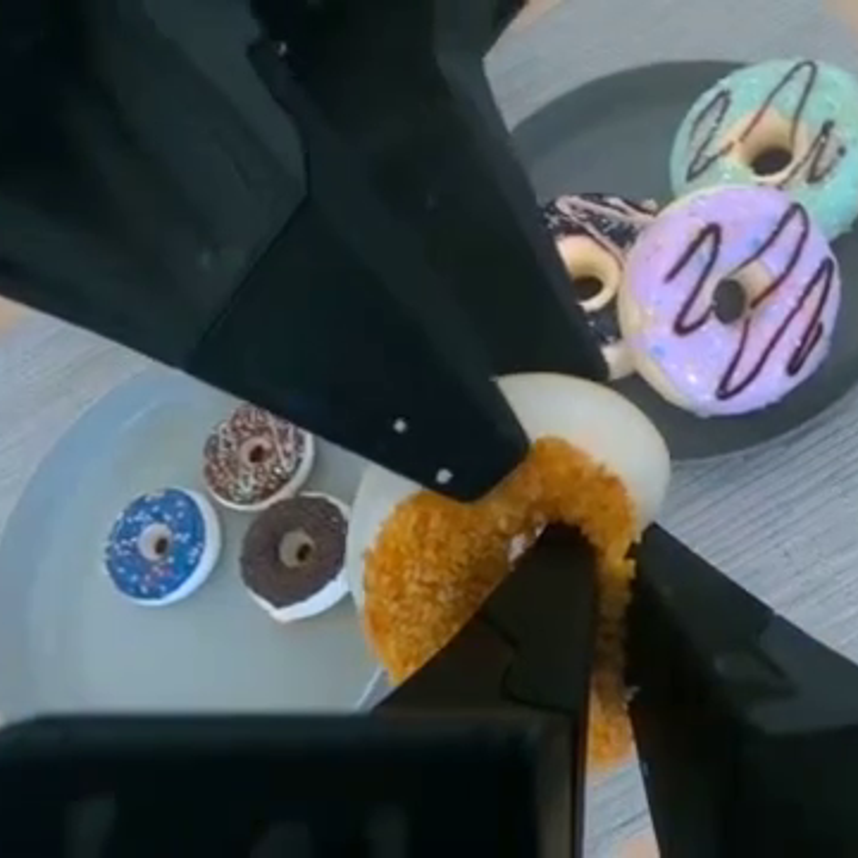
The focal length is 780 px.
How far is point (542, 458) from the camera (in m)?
0.098
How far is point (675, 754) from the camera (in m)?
0.080
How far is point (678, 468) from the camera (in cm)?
30.3
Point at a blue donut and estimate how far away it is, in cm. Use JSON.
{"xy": [163, 537], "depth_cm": 32.3}
